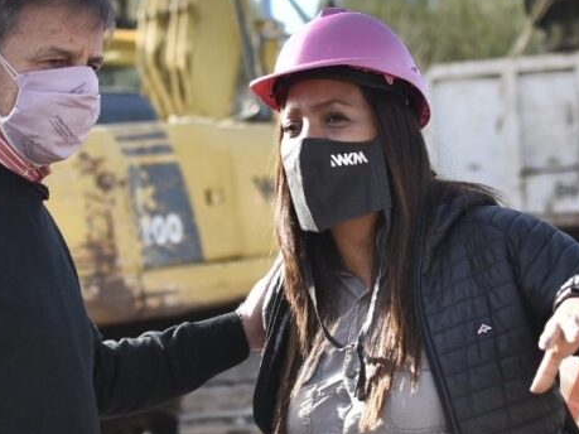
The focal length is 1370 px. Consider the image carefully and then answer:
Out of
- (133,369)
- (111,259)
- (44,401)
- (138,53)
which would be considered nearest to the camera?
(44,401)

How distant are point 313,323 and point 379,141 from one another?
358 millimetres

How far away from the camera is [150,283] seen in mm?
7562

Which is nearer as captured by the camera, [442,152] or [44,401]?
[44,401]

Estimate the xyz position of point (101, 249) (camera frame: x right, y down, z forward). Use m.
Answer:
(-1.01, 0.17, 7.42)

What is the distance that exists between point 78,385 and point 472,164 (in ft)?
39.9

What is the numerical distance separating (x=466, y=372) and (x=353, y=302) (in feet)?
1.11

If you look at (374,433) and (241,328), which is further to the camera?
(241,328)

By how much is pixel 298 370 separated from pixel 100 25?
0.72m

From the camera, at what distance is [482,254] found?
2343 mm

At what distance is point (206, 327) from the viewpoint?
2998 mm

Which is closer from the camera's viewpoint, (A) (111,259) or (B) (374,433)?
(B) (374,433)

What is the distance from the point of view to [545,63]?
14.1 meters

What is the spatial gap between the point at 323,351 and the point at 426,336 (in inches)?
11.0

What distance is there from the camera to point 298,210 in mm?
2586

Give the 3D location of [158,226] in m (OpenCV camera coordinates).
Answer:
(-0.73, 0.05, 7.65)

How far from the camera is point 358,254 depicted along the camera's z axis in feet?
8.41

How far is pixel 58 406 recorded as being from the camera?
2259 millimetres

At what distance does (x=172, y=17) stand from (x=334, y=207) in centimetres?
701

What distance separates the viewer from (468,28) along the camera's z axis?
130 feet

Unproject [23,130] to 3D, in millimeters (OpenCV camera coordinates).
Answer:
(-471, -153, 2444)

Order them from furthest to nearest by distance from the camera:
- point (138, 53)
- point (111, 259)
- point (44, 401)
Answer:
point (138, 53), point (111, 259), point (44, 401)

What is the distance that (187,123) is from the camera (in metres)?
8.08
